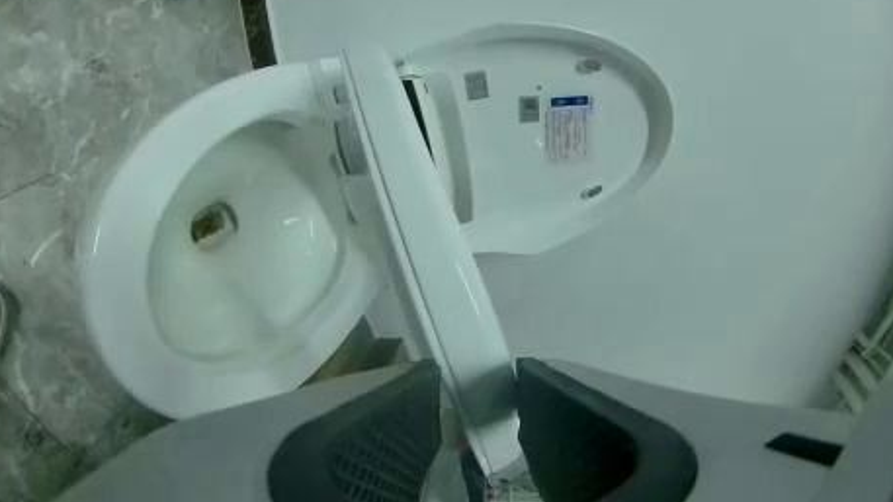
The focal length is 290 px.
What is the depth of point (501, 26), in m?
0.42
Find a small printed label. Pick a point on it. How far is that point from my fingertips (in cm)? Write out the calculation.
Where the fingertips would meet: at (497, 351), depth ~ 11.0 cm
Small printed label: at (569, 114), depth ~ 54.9 cm
Ahead = object depth - fingertip depth = 54.9 - 11.0 = 43.9 cm
Right of the fingertips ~ 17.4 cm
Down from the fingertips ~ -25.4 cm
Distance = sqrt(ahead**2 + right**2 + down**2) = sqrt(43.9**2 + 17.4**2 + (-25.4)**2) = 53.6 cm
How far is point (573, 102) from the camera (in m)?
0.54
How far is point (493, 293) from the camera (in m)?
0.84
